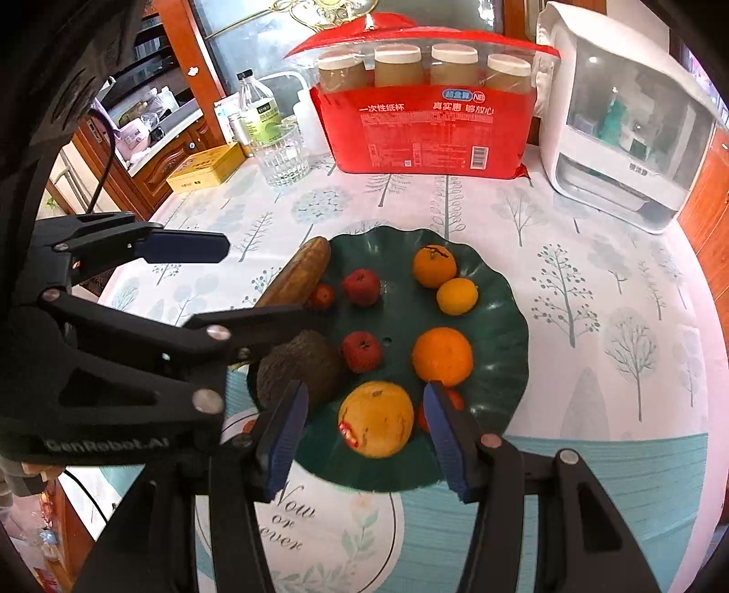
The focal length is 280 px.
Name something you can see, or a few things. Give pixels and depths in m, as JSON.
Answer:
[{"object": "red blemish", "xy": [348, 434], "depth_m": 0.167}, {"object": "small lemon-yellow fruit", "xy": [457, 297], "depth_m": 0.226}, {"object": "dark green scalloped plastic plate", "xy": [501, 292], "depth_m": 0.225}]

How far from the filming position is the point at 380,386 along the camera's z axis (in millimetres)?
184

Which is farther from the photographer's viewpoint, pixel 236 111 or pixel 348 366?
pixel 236 111

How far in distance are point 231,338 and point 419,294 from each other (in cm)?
20.0

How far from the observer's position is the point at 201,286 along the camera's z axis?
1.067 feet

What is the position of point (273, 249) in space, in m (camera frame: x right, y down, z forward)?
(-0.116, -0.081, 0.332)

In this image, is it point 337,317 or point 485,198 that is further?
point 485,198

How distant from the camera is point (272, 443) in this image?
7.6 cm

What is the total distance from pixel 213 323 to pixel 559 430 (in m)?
0.255

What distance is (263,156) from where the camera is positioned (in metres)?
0.370

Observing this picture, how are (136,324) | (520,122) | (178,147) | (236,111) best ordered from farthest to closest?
(178,147) > (236,111) > (520,122) > (136,324)

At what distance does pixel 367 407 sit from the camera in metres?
0.168

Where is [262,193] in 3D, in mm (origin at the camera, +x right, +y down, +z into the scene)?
(-172, -199, 410)

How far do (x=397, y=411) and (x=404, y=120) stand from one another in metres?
0.324

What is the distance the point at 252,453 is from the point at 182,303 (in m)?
0.330

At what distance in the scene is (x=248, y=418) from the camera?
230mm

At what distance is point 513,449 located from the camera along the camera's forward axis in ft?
0.231

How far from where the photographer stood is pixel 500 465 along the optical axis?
2.53 inches
